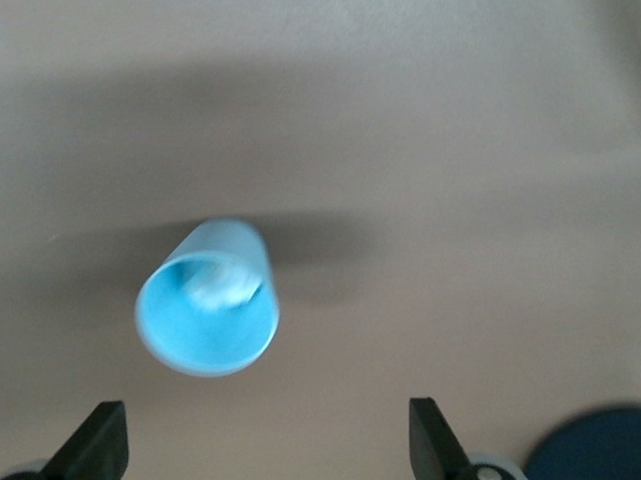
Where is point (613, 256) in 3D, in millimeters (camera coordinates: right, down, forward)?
(213, 12, 356)

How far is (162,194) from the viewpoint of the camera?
1.049 ft

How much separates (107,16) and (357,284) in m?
0.24

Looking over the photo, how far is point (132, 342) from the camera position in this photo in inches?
14.33

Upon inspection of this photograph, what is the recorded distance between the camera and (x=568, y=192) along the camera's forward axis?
0.34 m

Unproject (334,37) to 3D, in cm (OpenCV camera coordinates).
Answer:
(0.8, -12.2, 28.8)

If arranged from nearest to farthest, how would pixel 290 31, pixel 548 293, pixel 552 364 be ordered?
1. pixel 290 31
2. pixel 548 293
3. pixel 552 364

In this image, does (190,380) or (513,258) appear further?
(190,380)

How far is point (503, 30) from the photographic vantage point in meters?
0.29

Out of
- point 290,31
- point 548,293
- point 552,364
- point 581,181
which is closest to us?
point 290,31

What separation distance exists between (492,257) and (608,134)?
0.359 ft

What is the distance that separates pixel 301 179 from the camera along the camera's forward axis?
321 millimetres

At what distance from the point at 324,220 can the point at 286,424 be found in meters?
0.18

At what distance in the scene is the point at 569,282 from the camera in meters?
0.36

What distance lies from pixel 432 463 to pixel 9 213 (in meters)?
0.32

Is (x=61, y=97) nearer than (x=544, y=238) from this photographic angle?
Yes

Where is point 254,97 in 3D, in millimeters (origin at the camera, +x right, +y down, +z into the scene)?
(-42, -90, 299)

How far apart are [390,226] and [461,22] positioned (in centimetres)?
13.6

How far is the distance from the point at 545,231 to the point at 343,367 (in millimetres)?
181

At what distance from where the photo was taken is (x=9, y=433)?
0.39 meters

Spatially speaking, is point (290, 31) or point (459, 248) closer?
point (290, 31)

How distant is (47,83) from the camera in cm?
28.8

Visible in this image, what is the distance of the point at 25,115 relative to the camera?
29.5cm
